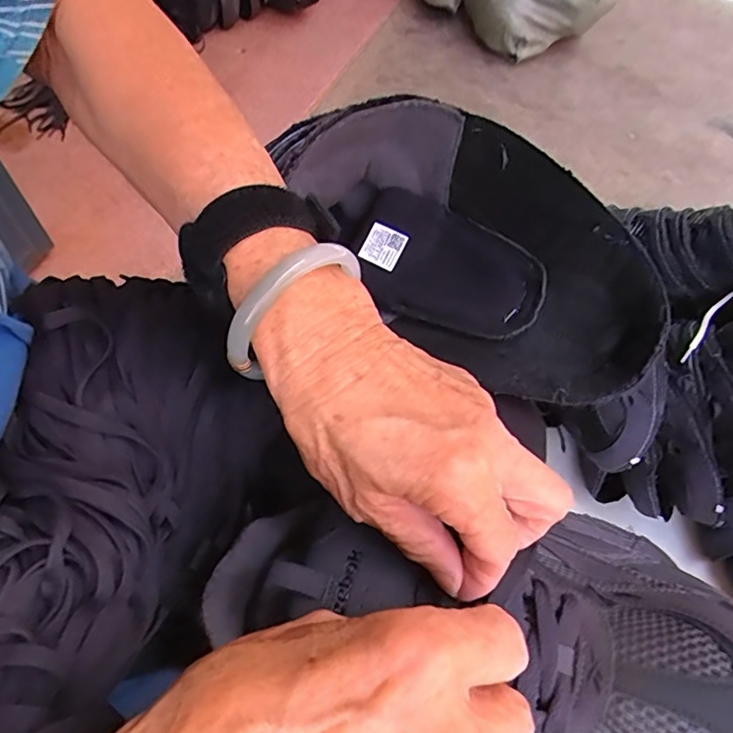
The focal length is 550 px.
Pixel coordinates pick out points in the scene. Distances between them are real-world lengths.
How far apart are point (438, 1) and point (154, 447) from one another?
1414 mm

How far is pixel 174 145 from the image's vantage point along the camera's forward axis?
0.732ft

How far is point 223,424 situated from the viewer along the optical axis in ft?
0.953

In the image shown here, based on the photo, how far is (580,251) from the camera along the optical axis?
328mm

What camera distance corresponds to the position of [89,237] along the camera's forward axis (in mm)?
930

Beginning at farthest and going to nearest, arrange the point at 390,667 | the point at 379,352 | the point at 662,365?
the point at 662,365 > the point at 379,352 > the point at 390,667

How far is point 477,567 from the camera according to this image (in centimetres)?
21.5

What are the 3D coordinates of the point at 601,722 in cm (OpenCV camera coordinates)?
(8.8, 13.4, 20.8)

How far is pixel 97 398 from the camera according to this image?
10.86 inches

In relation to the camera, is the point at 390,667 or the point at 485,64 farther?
the point at 485,64

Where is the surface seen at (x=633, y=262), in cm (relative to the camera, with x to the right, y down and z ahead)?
(14.9, -5.8, 30.9)

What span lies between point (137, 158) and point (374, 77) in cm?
113.2

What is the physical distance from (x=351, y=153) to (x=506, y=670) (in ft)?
1.002

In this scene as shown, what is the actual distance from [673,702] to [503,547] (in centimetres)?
8.3

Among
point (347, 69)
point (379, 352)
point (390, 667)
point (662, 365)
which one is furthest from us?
point (347, 69)

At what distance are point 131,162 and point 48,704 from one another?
216 mm

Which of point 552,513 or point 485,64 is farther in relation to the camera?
point 485,64

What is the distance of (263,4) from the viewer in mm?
1269

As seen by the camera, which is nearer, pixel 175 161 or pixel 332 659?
pixel 332 659

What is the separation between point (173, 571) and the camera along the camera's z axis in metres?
0.283

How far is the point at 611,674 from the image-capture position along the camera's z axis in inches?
8.31

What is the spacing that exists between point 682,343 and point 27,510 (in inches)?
24.64

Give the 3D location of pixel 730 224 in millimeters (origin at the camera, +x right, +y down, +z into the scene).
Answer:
(427, -166, 650)
